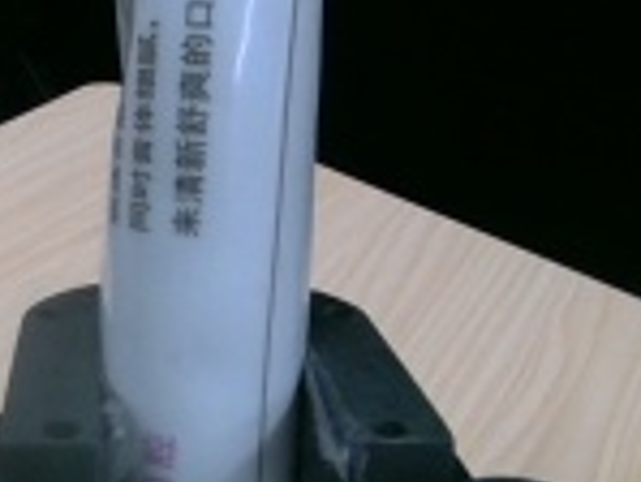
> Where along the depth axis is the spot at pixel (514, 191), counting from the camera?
101.2 cm
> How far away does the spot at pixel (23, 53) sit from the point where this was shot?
139.9 cm
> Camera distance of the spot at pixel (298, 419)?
9.2 cm
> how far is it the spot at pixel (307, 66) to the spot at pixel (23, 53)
141.3 cm
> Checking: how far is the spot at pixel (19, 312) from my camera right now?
41.8 cm
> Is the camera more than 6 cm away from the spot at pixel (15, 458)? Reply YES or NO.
YES
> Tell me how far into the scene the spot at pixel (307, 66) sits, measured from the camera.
8.9 cm
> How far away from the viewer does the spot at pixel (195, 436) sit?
8.6 cm
